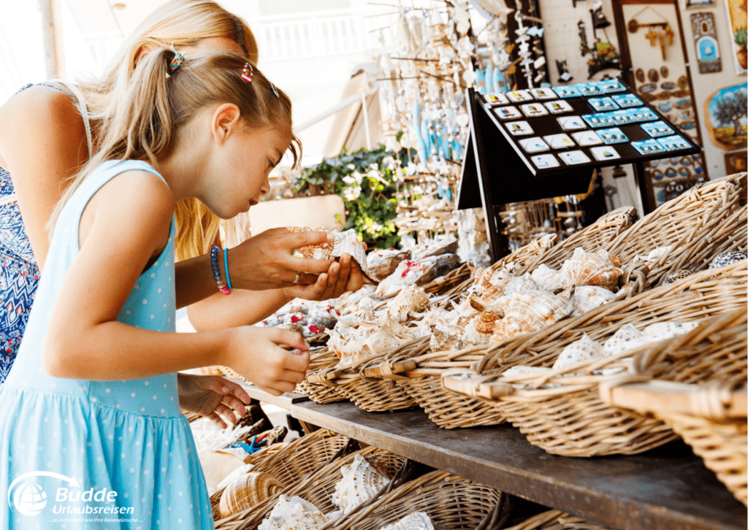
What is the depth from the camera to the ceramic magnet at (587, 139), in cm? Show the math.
Edges: (571, 133), (603, 143)
Real size across the view ~ 11.5 cm
Size in pixels = sqrt((603 - 571)**2 + (143 - 133)**2) = 34 px
Focal length ~ 620 px
Depth = focal length * real size / size in pixels = 620 * 11.5 / 34 = 209.7 cm
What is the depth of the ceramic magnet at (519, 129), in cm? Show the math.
Edges: (505, 123), (533, 133)
Real size across the view ~ 10.3 cm
Size in pixels = sqrt((533 - 505)**2 + (133 - 123)**2) = 30 px
Depth = focal length * real size / size in pixels = 620 * 10.3 / 30 = 212.9 cm
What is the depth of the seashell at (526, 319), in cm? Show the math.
Edges: (493, 329), (572, 305)
Real size across the view ~ 13.1 cm
Size in pixels = sqrt((572 - 493)**2 + (329 - 305)**2) = 83 px
Depth = focal length * real size / size in pixels = 620 * 13.1 / 83 = 97.9 cm
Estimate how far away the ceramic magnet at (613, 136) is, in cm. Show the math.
Edges: (595, 131), (628, 140)
Real size across the view ~ 11.8 cm
Size in pixels = sqrt((628 - 595)**2 + (140 - 131)**2) = 34 px
Depth = focal length * real size / size in pixels = 620 * 11.8 / 34 = 215.2 cm
